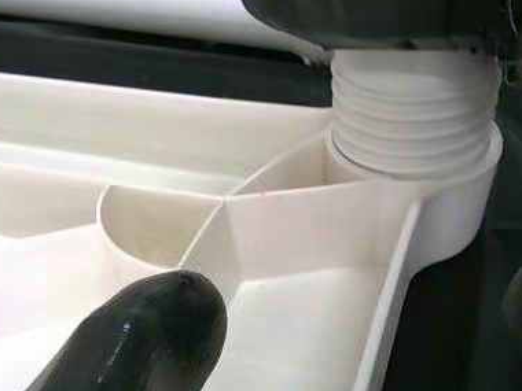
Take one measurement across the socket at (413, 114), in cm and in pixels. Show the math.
Physical size ≈ 4.9 cm
Endpoints: (333, 114), (493, 114)
Size in pixels = 493 - 333 = 160 px
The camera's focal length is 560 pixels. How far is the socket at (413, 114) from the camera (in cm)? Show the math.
Distance = focal length * physical size / size in pixels = 560 * 4.9 / 160 = 17.1 cm
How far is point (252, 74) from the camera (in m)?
0.287
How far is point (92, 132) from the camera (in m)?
0.226
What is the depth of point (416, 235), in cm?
17.2
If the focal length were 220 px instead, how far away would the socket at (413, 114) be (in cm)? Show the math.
Distance = focal length * physical size / size in pixels = 220 * 4.9 / 160 = 6.7 cm
